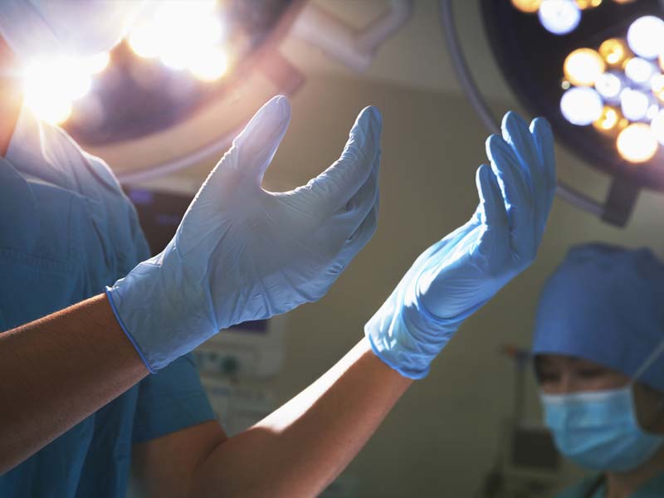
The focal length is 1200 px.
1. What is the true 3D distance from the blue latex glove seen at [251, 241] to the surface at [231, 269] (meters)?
Around 0.023m
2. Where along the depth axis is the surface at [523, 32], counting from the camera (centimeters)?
Around 113.4cm
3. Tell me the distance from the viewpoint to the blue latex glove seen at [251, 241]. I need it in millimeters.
Around 798mm
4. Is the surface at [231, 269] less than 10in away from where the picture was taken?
No
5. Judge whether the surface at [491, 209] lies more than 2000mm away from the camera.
No
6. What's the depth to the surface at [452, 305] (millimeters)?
Around 887mm
